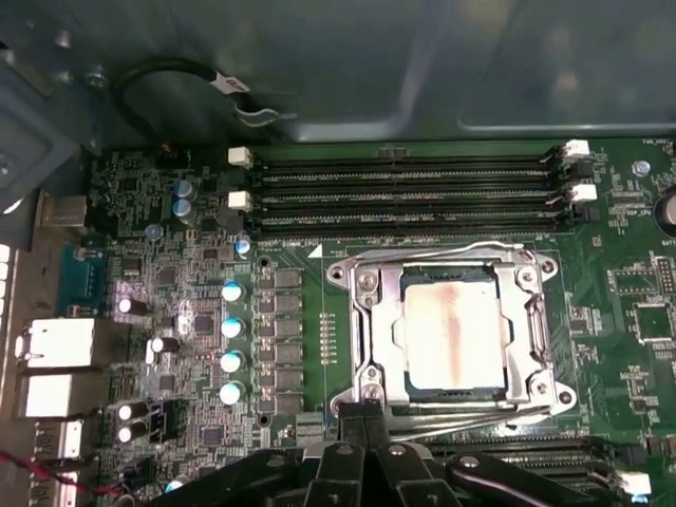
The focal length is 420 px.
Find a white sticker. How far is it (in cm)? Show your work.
Location: (228, 85)
Opposite edges: (213, 80), (247, 91)
Size in pixels = sqrt((247 - 213)**2 + (91 - 80)**2) = 36 px
Real size ~ 1.3 cm
Depth = focal length * real size / size in pixels = 420 * 1.3 / 36 = 15.2 cm
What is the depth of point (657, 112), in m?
0.185
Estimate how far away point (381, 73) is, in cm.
15.5
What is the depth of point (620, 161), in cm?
19.8
